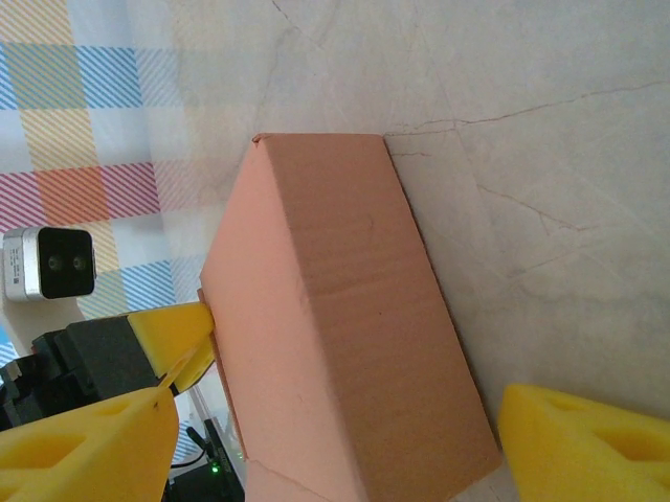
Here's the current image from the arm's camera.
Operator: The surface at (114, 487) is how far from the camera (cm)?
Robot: 7.0 cm
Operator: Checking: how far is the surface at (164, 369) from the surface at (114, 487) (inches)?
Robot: 5.5 in
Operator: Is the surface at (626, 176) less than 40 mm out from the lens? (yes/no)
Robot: No
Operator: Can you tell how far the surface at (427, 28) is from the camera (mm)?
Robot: 106 mm
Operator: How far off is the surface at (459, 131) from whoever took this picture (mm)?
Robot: 104 mm
